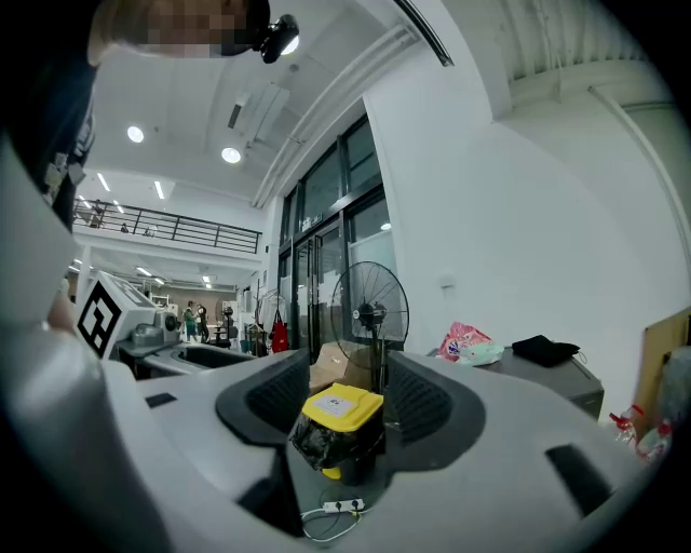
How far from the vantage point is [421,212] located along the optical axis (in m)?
1.230

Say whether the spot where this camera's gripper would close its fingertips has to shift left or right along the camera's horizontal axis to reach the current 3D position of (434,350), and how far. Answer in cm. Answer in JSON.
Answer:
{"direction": "right", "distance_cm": 47.2}

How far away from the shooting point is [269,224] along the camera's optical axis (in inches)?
175.96

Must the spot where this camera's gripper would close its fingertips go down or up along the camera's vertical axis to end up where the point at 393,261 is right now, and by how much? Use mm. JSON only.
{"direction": "up", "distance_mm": 177}

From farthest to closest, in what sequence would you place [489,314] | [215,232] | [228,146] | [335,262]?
[215,232], [228,146], [335,262], [489,314]

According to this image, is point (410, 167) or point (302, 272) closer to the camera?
point (410, 167)

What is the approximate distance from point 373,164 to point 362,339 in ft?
8.543

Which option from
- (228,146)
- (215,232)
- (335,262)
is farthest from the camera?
(215,232)

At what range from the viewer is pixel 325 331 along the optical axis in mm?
2542

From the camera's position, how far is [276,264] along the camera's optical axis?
161.43 inches

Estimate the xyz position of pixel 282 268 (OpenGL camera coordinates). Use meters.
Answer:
(-1.662, 0.118, -4.029)

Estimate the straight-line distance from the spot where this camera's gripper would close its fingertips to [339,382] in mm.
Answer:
1472

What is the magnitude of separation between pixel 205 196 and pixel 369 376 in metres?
6.309

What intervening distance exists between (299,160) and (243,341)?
478.0 centimetres

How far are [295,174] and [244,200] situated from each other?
2.279m

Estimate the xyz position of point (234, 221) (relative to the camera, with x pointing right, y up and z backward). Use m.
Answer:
(-3.523, 1.607, -4.414)

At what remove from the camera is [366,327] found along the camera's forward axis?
3.851ft

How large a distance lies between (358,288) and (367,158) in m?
2.191

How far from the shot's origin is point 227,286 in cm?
492.9

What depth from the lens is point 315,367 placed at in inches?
63.81

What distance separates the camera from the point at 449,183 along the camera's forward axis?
1060 mm

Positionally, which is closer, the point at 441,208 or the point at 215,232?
the point at 441,208

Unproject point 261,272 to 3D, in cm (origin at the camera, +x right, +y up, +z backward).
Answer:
(-241.4, 0.7, -431.6)

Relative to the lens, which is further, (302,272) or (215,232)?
(215,232)

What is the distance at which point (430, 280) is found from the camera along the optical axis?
1142 millimetres

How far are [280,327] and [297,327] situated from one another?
38.9 centimetres

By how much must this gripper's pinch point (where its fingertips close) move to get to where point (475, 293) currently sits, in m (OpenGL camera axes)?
(0.850, -0.080, -0.793)
